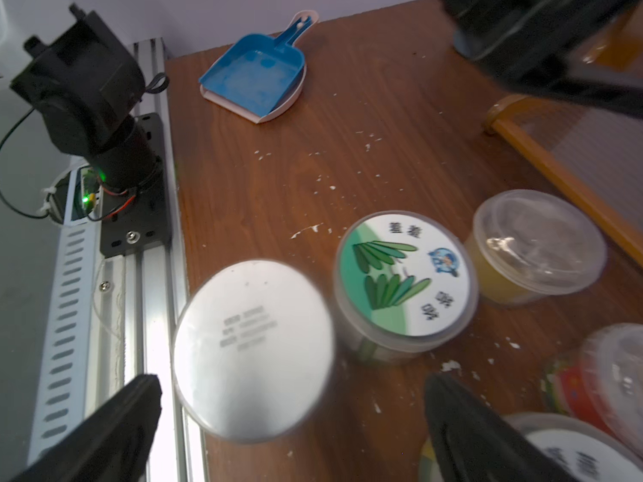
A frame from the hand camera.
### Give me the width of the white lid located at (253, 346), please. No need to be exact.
about 8 cm

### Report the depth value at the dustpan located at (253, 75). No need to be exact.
about 43 cm

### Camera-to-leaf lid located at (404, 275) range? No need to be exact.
about 18 cm

